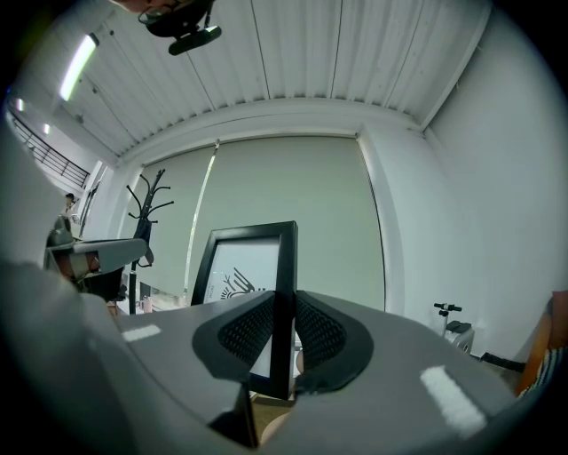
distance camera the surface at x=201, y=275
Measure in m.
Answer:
approx. 0.126 meters
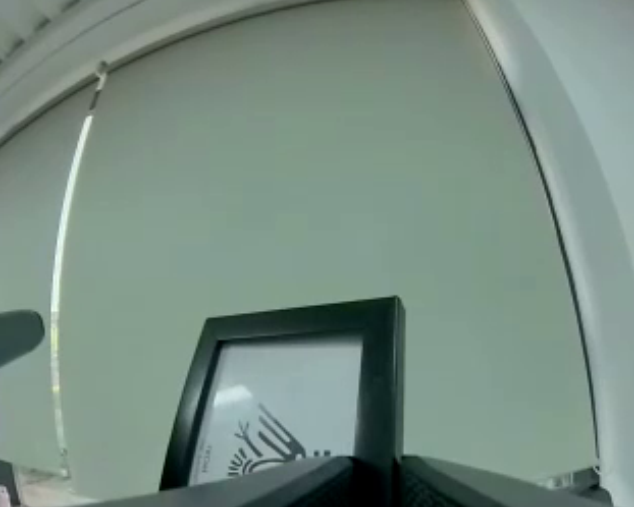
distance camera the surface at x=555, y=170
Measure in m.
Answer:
approx. 0.731 meters
